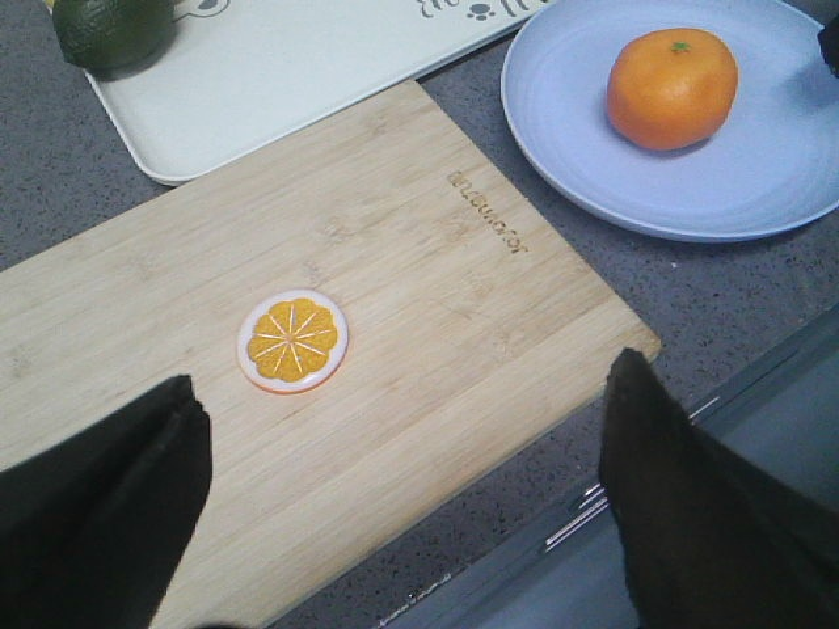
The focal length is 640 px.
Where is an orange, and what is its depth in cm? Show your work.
Location: (671, 92)
Edge pixels: (672, 29), (672, 148)
Size in the image = 148 − 29 = 119 px
Actual size ≈ 6.9 cm
Depth = focal length × actual size ÷ size in the image = 640 × 6.9 ÷ 119 = 37.1 cm
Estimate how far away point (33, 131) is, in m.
0.436
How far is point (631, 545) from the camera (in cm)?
10.2
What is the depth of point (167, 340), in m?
0.334
